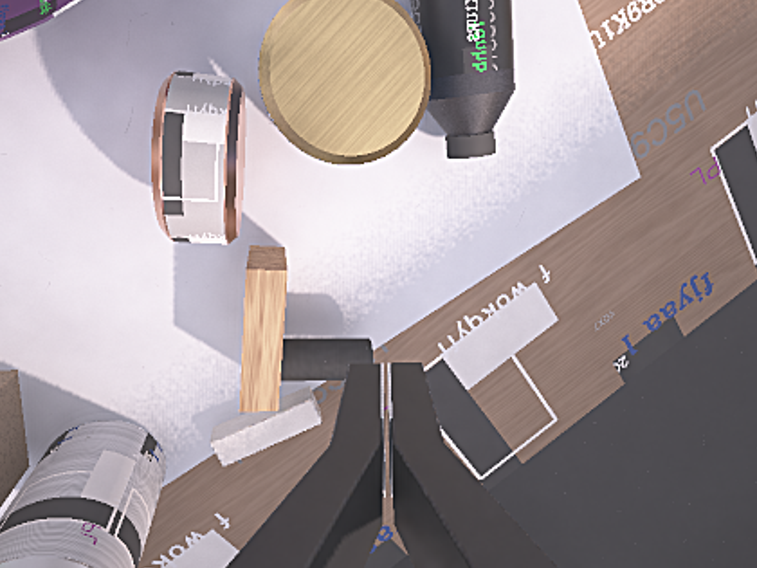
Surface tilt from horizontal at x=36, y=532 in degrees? 90
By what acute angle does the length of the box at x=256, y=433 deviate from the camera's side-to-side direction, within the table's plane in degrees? 19
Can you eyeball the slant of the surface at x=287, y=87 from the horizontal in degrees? 0
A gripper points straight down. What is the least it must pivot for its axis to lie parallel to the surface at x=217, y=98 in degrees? 43
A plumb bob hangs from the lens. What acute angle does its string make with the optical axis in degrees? 23
